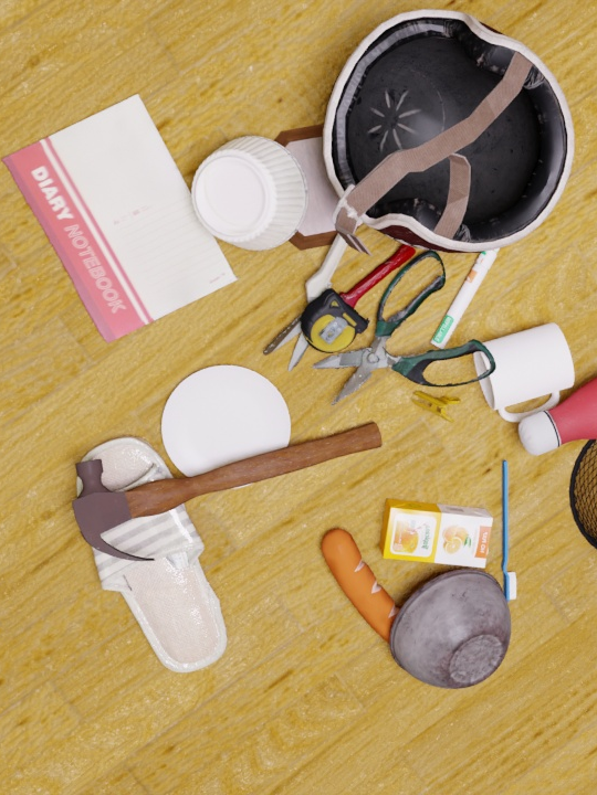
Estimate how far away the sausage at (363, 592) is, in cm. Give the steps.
Edge pixels: (322, 536), (389, 640)
Physical span across the line of sight ≈ 13.9 cm
Apparent span = √((389 - 322)² + (640 - 536)²) = 124 px
Focal length ≈ 1010 px
Distance from the camera = focal length × physical span / apparent span = 1010 × 13.9 / 124 = 113.2 cm
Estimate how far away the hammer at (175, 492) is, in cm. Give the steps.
Edge pixels: (81, 487), (380, 446)
Physical span across the line of sight ≈ 31.7 cm
Apparent span = √((380 - 81)² + (487 - 446)²) = 302 px
Distance from the camera = focal length × physical span / apparent span = 1010 × 31.7 / 302 = 106.0 cm
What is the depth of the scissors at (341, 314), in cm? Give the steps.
Edge pixels: (264, 353), (415, 250)
Physical span across the line of sight ≈ 19.4 cm
Apparent span = √((415 - 264)² + (353 - 250)²) = 183 px
Distance from the camera = focal length × physical span / apparent span = 1010 × 19.4 / 183 = 107.1 cm
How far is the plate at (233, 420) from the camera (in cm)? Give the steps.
Edge pixels: (162, 440), (285, 401)
Physical span across the line of sight ≈ 13.9 cm
Apparent span = √((285 - 162)² + (440 - 401)²) = 129 px
Distance from the camera = focal length × physical span / apparent span = 1010 × 13.9 / 129 = 108.8 cm
